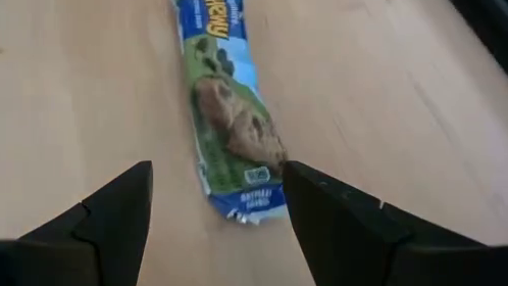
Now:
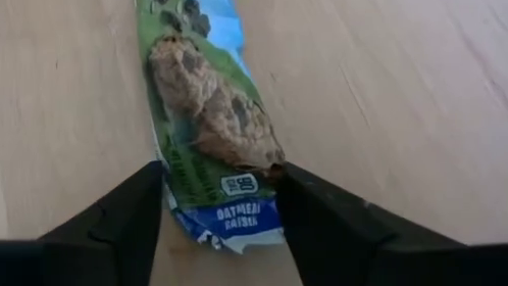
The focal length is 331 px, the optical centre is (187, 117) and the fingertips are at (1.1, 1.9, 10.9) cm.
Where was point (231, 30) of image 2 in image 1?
[248, 72]
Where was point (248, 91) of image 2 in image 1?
[262, 113]
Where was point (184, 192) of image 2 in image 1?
[216, 182]
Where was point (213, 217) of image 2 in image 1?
[238, 199]
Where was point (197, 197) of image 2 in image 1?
[226, 185]
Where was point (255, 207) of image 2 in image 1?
[268, 191]
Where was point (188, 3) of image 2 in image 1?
[219, 52]
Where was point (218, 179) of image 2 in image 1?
[242, 172]
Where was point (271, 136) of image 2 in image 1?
[279, 143]
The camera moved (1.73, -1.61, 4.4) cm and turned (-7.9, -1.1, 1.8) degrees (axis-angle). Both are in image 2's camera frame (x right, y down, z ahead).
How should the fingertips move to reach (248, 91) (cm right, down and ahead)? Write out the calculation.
Match in image 1: (262, 113)
Lens distortion: small
With the camera's turn undone = (262, 113) rotated by (7.9, 1.1, -1.8) degrees = (269, 64)
Parallax in y = 64 - 91 = -27 px
Pixels from centre = 64 - 117 = -53 px
Depth = (focal length * move down - pixels from centre * move ahead) / parallax = (331 * (-1.61) - (-53) * 4.4) / (-27) = (-532.91 - (-233.2)) / (-27) = -299.71 / (-27) = 11.1 cm
Right of the camera = (x - centre x) * depth / focal length = (248 - 187) * 11.1 / 331 = 2.0 cm
Down from the camera = (y - centre y) * depth / focal length = (91 - 117) * 11.1 / 331 = -0.9 cm
Offset = (right, down, depth) - fingertips = (2.0, -0.9, 11.1) - (1.1, 1.9, 10.9) = (0.9, -2.8, 0.2) cm
Between the fingers? no
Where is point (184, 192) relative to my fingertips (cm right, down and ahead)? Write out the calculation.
Match in image 1: (216, 182)
Lens distortion: small
With the camera's turn undone = (216, 182) rotated by (7.9, 1.1, -1.8) degrees = (223, 135)
Parallax in y = 135 - 192 = -57 px
Pixels from centre = 135 - 117 = 18 px
Depth = (focal length * move down - pixels from centre * move ahead) / parallax = (331 * (-1.61) - 18 * 4.4) / (-57) = (-532.91 - 79.2) / (-57) = -612.11 / (-57) = 10.7 cm
Right of the camera = (x - centre x) * depth / focal length = (184 - 187) * 10.7 / 331 = -0.1 cm
Down from the camera = (y - centre y) * depth / focal length = (192 - 117) * 10.7 / 331 = 2.4 cm
Offset = (right, down, depth) - fingertips = (-0.1, 2.4, 10.7) - (1.1, 1.9, 10.9) = (-1.2, 0.5, -0.2) cm
Between the fingers? yes
